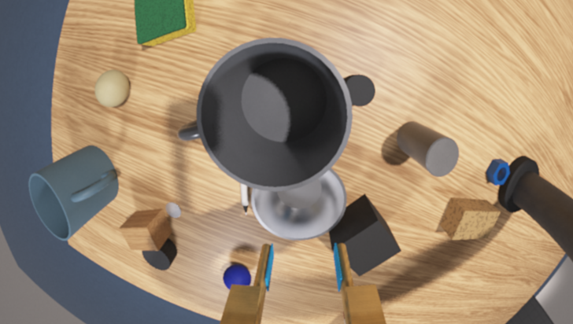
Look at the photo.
Along the viewing direction, how far away is the bowl at pixel 302,208 (inches)?
Answer:
10.5
In three-dimensional space, how far apart are the bowl at pixel 302,208 and the cylinder at pixel 360,90 (inches)?
Answer:
5.7
depth from camera for the cylinder at pixel 360,90
Give it in inches.
Answer:
7.9
depth of the point at 268,170
Give it in inches.
Answer:
6.7
What's the range from the camera to the point at 71,42 (inches)?
Answer:
8.1
Give me the depth of the block at pixel 146,230. Give it in inches.
Answer:
9.6
In this image, is the mug at pixel 272,114 over 6 inches away from the camera? Reply YES or NO.
Answer:
YES
What's the camera's distance to the cube at pixel 364,236 (inches)?
Answer:
8.5
